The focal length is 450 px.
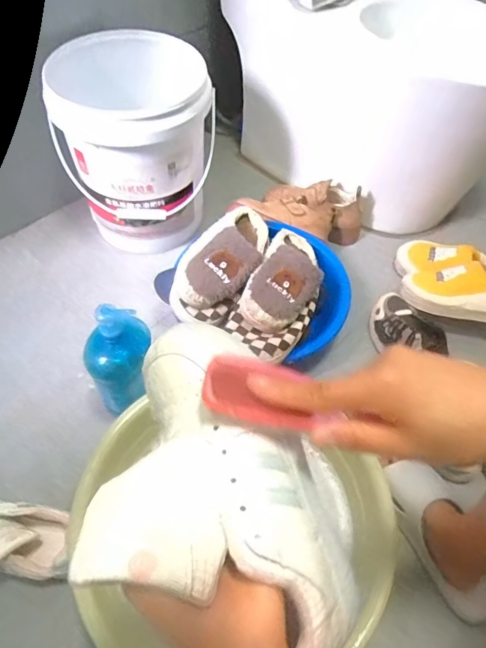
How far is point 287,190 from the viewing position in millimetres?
1033

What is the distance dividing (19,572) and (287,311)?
0.543 meters

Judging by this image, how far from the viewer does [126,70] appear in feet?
3.042

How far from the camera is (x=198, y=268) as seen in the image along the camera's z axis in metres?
0.775

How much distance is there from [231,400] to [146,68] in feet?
2.877

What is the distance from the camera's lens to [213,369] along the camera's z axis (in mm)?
289

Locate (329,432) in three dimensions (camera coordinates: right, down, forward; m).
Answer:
(0.054, 0.068, 0.281)

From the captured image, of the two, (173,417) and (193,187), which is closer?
(173,417)

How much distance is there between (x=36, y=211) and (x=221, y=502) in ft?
4.227

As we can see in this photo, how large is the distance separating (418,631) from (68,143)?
38.24 inches

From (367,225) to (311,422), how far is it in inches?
35.76

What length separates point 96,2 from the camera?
0.961 metres

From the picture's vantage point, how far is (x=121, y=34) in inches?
34.81

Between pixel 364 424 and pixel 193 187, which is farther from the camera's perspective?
pixel 193 187

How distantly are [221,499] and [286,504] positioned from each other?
0.043 m

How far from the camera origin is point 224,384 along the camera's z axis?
0.285m

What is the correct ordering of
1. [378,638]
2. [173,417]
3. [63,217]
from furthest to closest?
1. [63,217]
2. [378,638]
3. [173,417]

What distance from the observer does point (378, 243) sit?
1.046 metres

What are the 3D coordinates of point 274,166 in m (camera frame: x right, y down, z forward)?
(0.085, -0.418, 1.191)

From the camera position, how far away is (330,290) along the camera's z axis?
873 mm

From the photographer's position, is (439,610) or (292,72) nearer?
(439,610)

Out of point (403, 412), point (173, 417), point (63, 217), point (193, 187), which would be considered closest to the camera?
point (403, 412)

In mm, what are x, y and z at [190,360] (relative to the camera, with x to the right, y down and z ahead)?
(-36, 25, 313)
